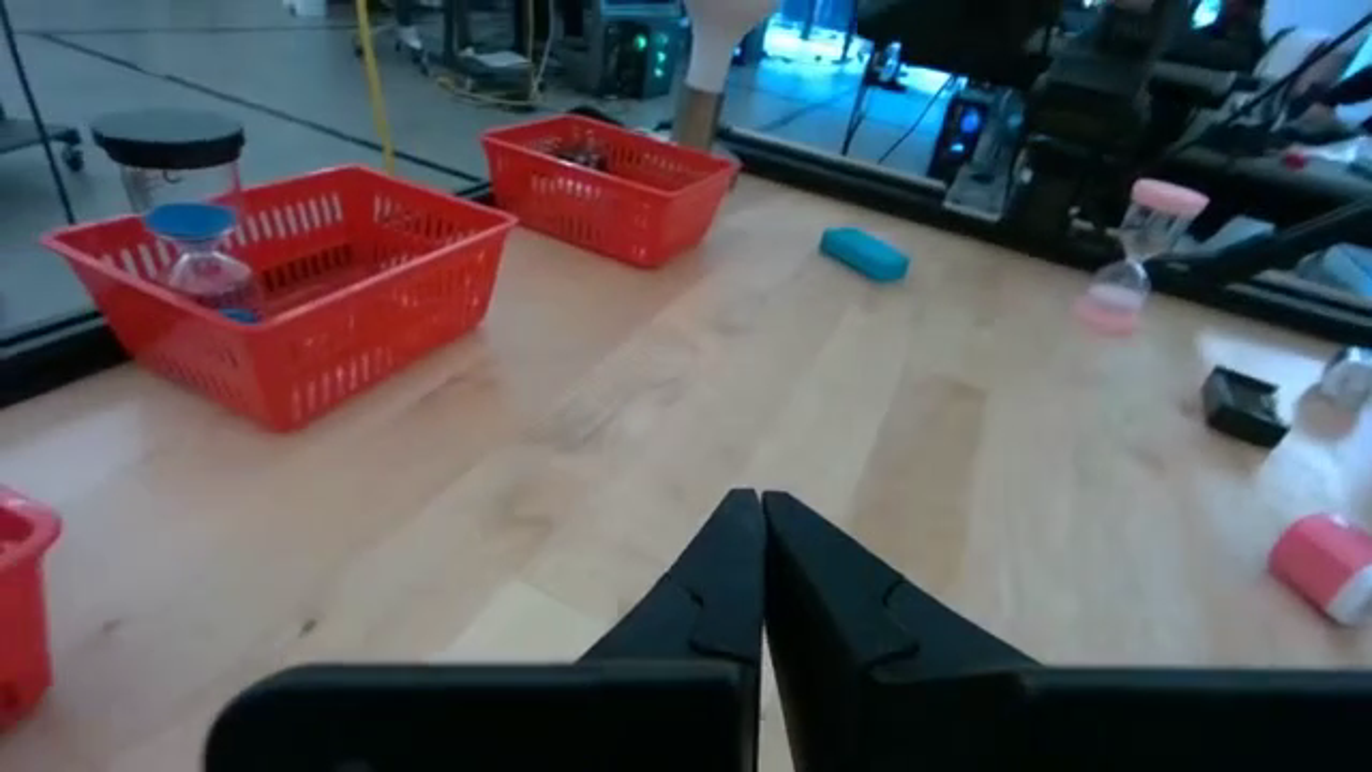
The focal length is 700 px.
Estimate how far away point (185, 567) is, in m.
0.214
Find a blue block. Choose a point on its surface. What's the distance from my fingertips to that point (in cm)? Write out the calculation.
Where the fingertips would meet: at (755, 514), depth ≈ 11.0 cm
Blue block: at (849, 245), depth ≈ 51.5 cm
Ahead = object depth − fingertip depth = 51.5 − 11.0 = 40.5 cm
Right of the fingertips ≈ 10.7 cm
Down from the fingertips ≈ -12.8 cm
Straight-line distance = √(ahead² + right² + down²) = √(40.5² + 10.7² + (-12.8)²) = 43.8 cm
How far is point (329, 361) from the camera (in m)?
0.270
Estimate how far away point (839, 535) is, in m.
0.089
